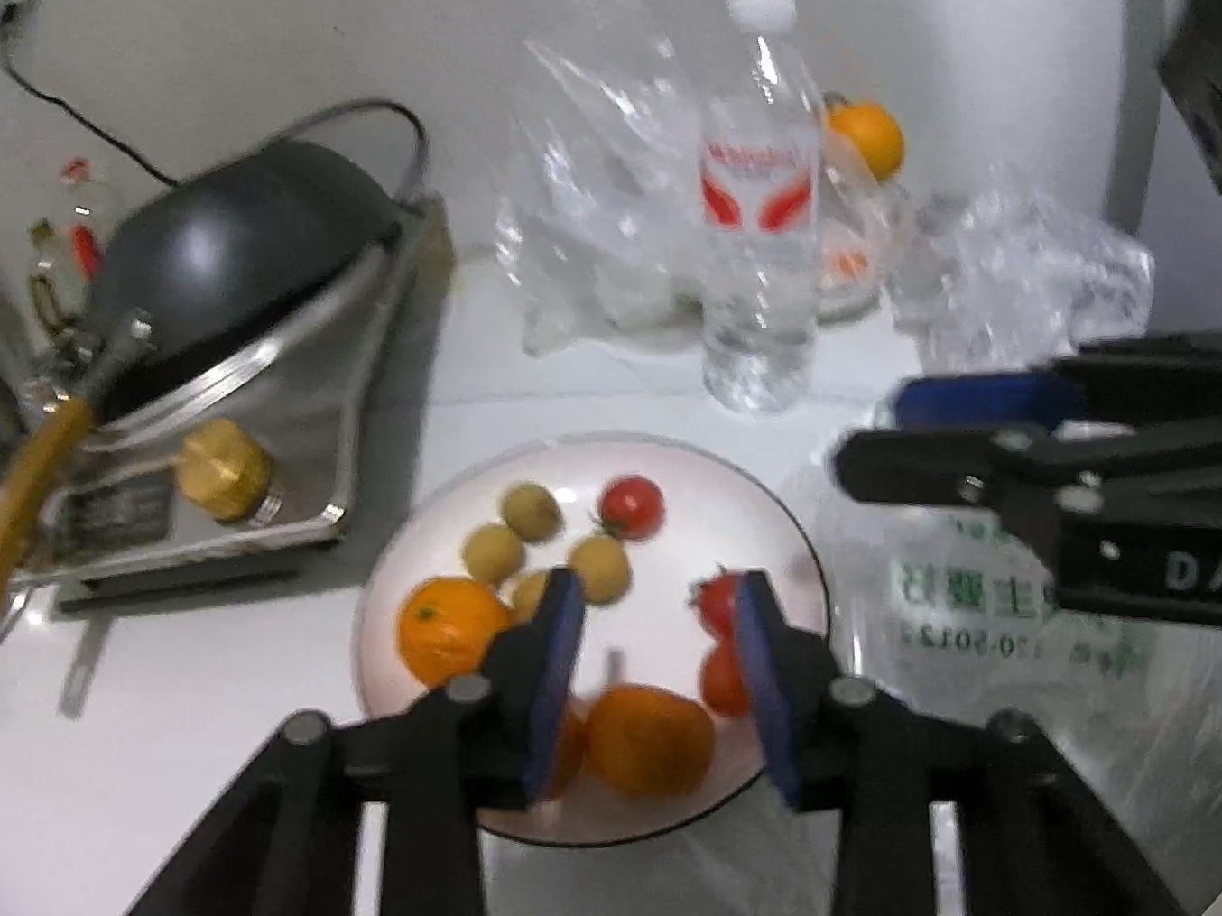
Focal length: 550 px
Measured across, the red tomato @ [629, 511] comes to 0.027 metres.
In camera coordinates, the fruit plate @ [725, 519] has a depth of 0.230 metres.
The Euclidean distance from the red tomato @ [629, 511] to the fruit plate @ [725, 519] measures 0.040 metres.
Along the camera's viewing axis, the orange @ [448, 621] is 0.169 metres out.
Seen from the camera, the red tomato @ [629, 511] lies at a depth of 0.227 metres.
